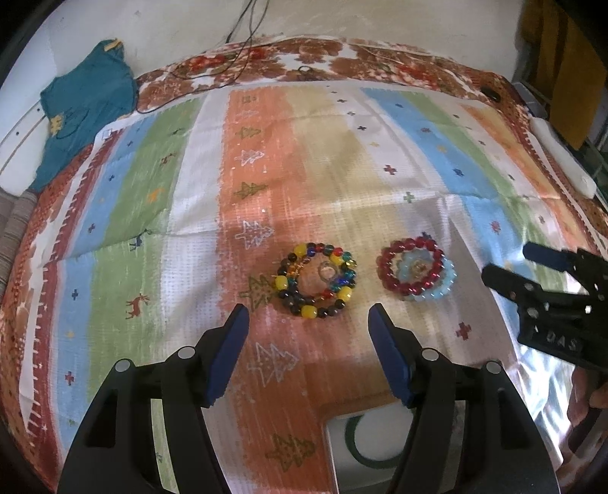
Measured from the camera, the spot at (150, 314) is 19 cm away.
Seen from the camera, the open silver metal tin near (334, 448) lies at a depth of 14 cm.
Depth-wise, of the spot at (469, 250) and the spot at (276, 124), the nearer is the spot at (469, 250).
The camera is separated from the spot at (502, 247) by 25 cm.
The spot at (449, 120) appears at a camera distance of 43 cm.
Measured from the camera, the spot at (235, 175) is 29 cm away.
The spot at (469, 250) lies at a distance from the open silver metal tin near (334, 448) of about 26 cm.
